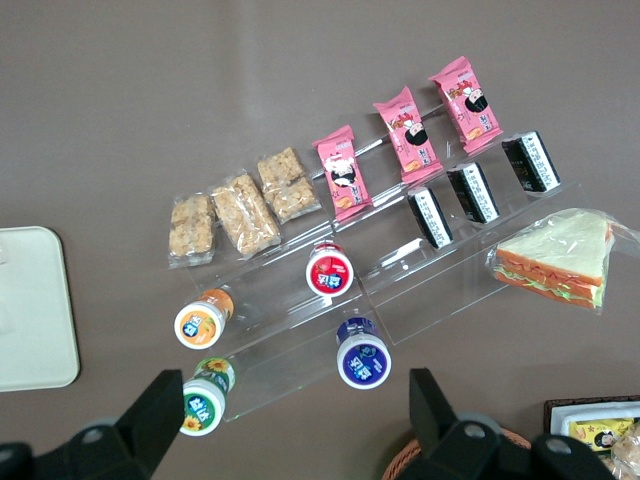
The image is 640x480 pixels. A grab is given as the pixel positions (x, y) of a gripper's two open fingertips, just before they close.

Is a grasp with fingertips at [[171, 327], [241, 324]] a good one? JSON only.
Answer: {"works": true}

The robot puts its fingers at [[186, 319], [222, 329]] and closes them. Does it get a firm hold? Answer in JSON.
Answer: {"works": false, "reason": "too_narrow"}

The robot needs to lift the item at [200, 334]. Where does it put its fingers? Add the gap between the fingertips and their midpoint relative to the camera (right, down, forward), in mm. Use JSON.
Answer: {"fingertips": [[183, 298], [228, 339]], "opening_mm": 75, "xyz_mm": [-148, 98, 480]}

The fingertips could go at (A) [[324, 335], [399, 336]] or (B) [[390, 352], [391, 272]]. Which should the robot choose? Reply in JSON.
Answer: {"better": "A", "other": "finger_hits_object"}

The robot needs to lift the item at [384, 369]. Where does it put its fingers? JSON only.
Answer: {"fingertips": [[327, 359], [395, 343]]}

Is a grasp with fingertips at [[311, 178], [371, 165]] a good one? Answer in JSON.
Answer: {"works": true}

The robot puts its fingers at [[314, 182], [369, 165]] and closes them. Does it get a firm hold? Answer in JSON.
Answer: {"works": true}

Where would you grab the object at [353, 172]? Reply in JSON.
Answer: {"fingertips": [[320, 184], [365, 170]]}

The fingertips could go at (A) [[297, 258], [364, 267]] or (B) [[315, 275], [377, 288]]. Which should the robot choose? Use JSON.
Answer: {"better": "A", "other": "finger_hits_object"}

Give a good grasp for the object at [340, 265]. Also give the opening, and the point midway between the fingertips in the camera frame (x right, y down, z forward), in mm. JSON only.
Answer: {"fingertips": [[300, 272], [359, 266]], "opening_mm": 74, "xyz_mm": [7, 36, 476]}

